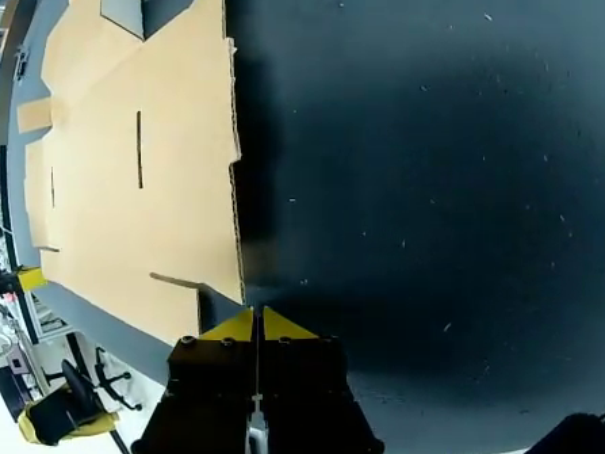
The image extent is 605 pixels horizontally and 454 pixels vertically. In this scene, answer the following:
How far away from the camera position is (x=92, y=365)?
7.477ft

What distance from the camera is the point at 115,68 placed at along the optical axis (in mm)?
141

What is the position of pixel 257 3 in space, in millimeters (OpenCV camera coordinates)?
(-15, -94, 93)

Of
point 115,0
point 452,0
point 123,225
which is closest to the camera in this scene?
point 452,0

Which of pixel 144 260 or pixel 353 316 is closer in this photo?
pixel 353 316

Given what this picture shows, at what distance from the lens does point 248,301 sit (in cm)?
11.7

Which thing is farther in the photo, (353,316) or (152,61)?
(152,61)

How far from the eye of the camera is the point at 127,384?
73.20 inches

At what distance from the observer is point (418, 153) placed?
8.0 centimetres

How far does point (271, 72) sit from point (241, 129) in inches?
1.00

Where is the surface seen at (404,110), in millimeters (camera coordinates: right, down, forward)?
(33, -35, 80)

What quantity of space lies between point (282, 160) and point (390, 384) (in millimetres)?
94

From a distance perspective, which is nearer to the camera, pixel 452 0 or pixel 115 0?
pixel 452 0

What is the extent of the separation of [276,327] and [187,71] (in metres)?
0.12

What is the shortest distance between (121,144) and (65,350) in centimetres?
370.6

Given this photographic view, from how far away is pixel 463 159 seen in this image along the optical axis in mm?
74

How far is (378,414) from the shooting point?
100 mm

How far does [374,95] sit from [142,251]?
0.14 meters

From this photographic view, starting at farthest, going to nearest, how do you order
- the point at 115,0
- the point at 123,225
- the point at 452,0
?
the point at 123,225, the point at 115,0, the point at 452,0

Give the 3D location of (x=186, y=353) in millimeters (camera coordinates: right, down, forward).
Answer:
(-32, 37, 71)

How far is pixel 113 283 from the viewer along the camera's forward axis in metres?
0.17

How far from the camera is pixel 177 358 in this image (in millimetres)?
68

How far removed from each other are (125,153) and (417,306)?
0.17 metres
